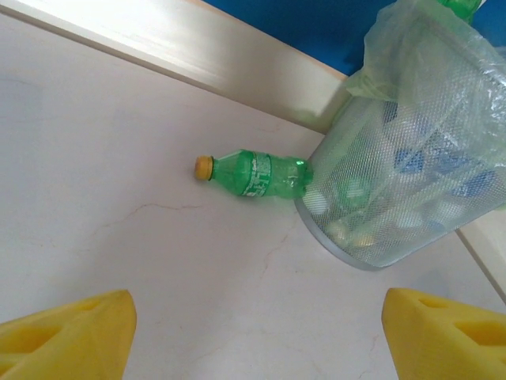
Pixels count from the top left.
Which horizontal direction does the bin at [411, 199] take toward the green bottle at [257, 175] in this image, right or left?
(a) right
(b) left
(b)
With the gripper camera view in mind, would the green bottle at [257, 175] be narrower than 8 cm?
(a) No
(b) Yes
(b)
